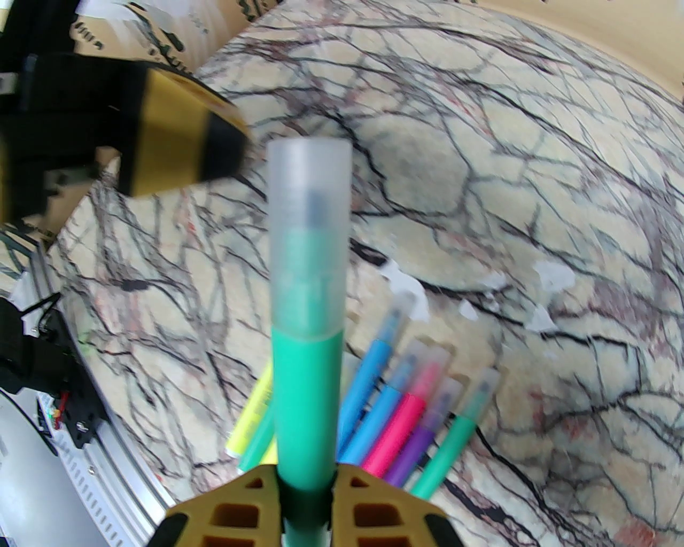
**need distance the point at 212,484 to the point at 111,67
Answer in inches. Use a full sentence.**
From the point at 212,484 to the point at 111,67 it is 11.3 inches.

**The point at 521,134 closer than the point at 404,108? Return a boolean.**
true

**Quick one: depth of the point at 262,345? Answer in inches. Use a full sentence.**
The z-distance from the camera to the point at 262,345 is 10.9 inches.

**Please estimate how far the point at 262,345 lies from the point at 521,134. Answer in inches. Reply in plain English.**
Straight-line distance, the point at 262,345 to the point at 521,134: 11.6 inches.

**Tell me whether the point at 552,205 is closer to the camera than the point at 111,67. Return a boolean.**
false

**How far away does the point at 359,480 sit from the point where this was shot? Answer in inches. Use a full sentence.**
From the viewpoint of this photo, the point at 359,480 is 3.0 inches away.

